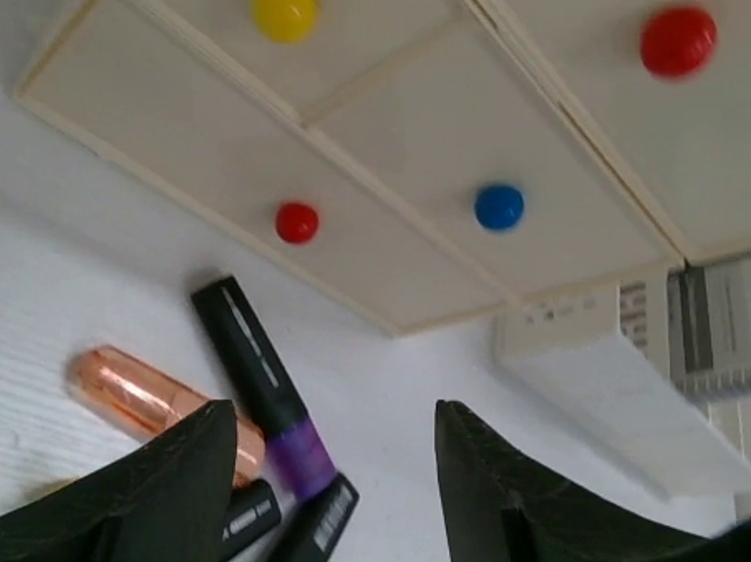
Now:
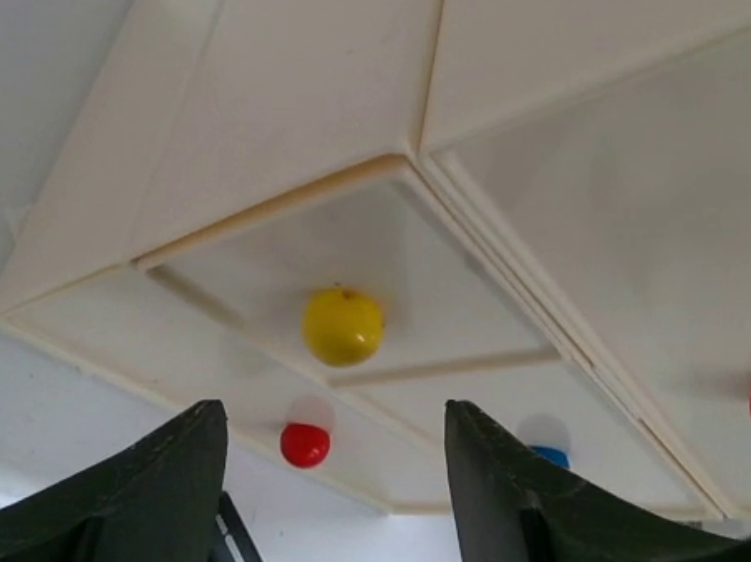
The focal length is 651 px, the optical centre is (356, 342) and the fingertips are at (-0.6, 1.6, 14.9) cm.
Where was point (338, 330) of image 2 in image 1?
[276, 2]
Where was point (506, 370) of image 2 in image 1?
[429, 53]
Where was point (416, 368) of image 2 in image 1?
[364, 76]
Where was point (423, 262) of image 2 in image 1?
out of view
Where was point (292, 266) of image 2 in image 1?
out of view
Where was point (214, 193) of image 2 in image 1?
out of view
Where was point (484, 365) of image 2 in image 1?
[412, 52]
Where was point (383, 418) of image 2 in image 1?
[355, 167]
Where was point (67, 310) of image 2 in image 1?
[77, 67]
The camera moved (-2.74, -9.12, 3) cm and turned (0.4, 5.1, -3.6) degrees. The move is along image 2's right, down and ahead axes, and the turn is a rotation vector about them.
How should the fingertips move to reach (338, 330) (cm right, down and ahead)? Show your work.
In image 1: (276, 2)
Lens distortion: small
Without the rotation = (276, 2) rotated by (-0.4, -5.1, 3.6) degrees = (239, -3)
Shift in y = -3 - 330 = -333 px
Pixels from centre = -3 - 342 = -345 px
Depth = (focal length * move down - pixels from centre * move ahead) / shift = (651 * (-9.12) - (-345) * 3) / (-333) = (-5937.12 - (-1035)) / (-333) = -4902.12 / (-333) = 14.7 cm
Right of the camera = (x - centre x) * depth / focal length = (338 - 356) * 14.7 / 651 = -0.4 cm
Down from the camera = (y - centre y) * depth / focal length = (330 - 342) * 14.7 / 651 = -0.3 cm
Offset = (right, down, depth) - fingertips = (-0.4, -0.3, 14.7) - (-0.6, 1.6, 14.9) = (0.2, -1.9, -0.2) cm
If I closed now, would that point be between the fingertips? maybe
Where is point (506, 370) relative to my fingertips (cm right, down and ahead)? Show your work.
In image 1: (429, 53)
Lens distortion: small
Without the rotation = (429, 53) rotated by (-0.4, -5.1, 3.6) degrees = (388, 64)
Shift in y = 64 - 370 = -306 px
Pixels from centre = 64 - 342 = -278 px
Depth = (focal length * move down - pixels from centre * move ahead) / shift = (651 * (-9.12) - (-278) * 3) / (-306) = (-5937.12 - (-834)) / (-306) = -5103.12 / (-306) = 16.7 cm
Right of the camera = (x - centre x) * depth / focal length = (506 - 356) * 16.7 / 651 = 3.8 cm
Down from the camera = (y - centre y) * depth / focal length = (370 - 342) * 16.7 / 651 = 0.7 cm
Offset = (right, down, depth) - fingertips = (3.8, 0.7, 16.7) - (-0.6, 1.6, 14.9) = (4.4, -0.9, 1.8) cm
If I closed now, would that point be between the fingertips? no
